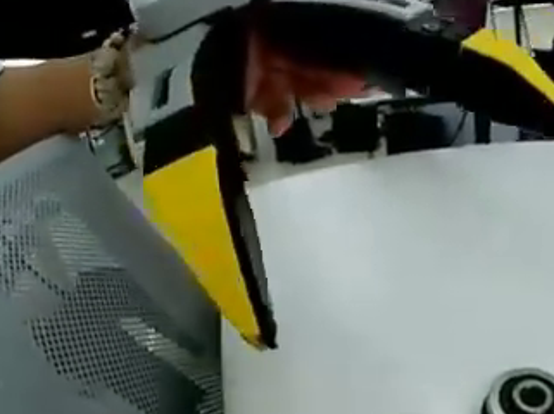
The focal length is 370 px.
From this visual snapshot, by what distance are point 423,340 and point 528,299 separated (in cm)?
8.6

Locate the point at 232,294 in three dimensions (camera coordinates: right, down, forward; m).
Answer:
(-0.011, 0.021, 0.089)

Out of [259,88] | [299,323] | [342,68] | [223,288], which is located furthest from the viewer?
[299,323]

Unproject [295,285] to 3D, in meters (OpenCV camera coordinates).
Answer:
(0.014, 0.061, 0.281)

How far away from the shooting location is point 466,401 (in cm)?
14.1

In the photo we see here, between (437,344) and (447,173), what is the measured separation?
0.340 meters

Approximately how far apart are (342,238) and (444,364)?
179 mm

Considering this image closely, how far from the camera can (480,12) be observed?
1.764 feet

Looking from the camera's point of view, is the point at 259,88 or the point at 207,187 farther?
the point at 259,88

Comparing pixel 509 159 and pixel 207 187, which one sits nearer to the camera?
pixel 207 187

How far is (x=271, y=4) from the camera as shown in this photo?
0.135 metres

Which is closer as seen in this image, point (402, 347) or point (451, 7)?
point (402, 347)

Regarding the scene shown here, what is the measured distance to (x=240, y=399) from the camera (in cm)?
18.5

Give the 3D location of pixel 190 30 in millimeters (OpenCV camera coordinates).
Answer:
(-36, -68, 126)

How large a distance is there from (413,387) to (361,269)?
125 mm

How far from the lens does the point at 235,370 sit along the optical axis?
20.9 cm

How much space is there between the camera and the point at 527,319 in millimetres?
180

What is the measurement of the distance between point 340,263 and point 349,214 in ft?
0.332

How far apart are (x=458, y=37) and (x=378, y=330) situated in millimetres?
172

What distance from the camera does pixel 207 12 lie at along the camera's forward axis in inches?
5.00

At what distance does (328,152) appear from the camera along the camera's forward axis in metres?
3.438

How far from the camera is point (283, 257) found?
328 mm

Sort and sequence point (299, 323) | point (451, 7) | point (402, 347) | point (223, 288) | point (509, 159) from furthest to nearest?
point (451, 7)
point (509, 159)
point (299, 323)
point (402, 347)
point (223, 288)
